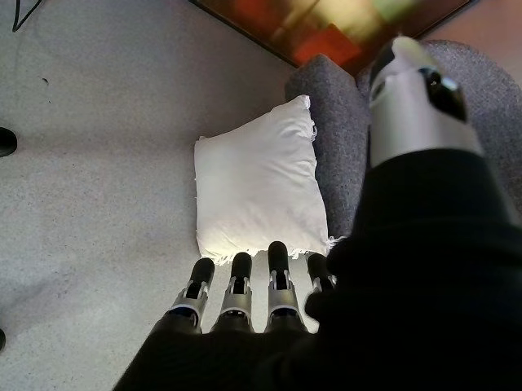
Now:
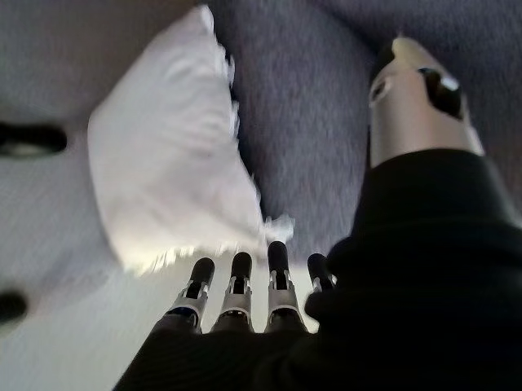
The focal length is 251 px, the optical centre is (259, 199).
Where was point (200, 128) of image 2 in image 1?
[297, 168]
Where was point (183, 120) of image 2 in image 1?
[286, 162]
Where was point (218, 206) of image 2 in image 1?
[303, 221]
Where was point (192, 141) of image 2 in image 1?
[291, 175]
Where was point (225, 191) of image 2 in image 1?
[309, 211]
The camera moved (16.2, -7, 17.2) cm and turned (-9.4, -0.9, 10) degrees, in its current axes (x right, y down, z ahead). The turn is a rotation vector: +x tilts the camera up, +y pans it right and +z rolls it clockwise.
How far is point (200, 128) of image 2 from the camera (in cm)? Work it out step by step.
In image 1: (297, 168)
Lens distortion: small
Without the rotation = (297, 168) rotated by (9.4, 0.9, -10) degrees = (293, 118)
Shift in x = 293 - 200 = 93 px
Pixels from centre = 293 - 259 = 34 px
Depth = (focal length × move right - pixels from centre × move ahead) / shift = (251 × 16.2 - 34 × 17.2) / 93 = (4066.2 - 584.8) / 93 = 3481.4 / 93 = 37.4 cm
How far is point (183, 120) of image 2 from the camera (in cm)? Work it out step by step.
In image 1: (286, 162)
Lens distortion: small
Without the rotation = (286, 162) rotated by (9.4, 0.9, -10) degrees = (280, 114)
Shift in x = 280 - 183 = 97 px
Pixels from centre = 280 - 259 = 21 px
Depth = (focal length × move right - pixels from centre × move ahead) / shift = (251 × 16.2 - 21 × 17.2) / 97 = (4066.2 - 361.2) / 97 = 3705 / 97 = 38.2 cm
